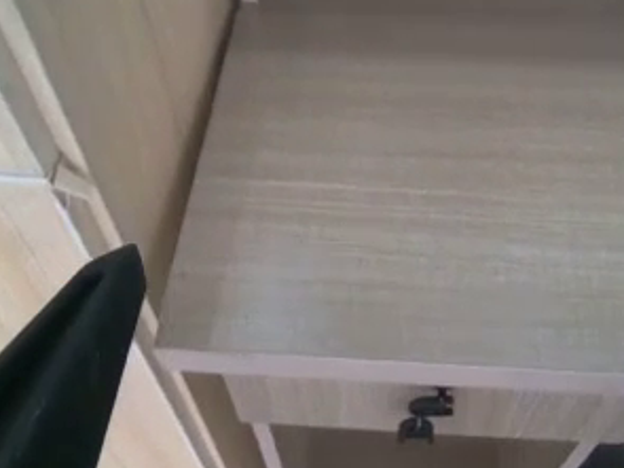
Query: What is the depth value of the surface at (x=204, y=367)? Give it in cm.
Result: 37.8 cm
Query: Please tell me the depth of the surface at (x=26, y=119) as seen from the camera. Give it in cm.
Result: 28.8 cm
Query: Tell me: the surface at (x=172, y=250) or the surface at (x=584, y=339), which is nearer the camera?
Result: the surface at (x=584, y=339)
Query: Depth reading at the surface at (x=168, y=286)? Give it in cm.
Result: 39.2 cm
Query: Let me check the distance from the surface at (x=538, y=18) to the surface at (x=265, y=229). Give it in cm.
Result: 27.7 cm
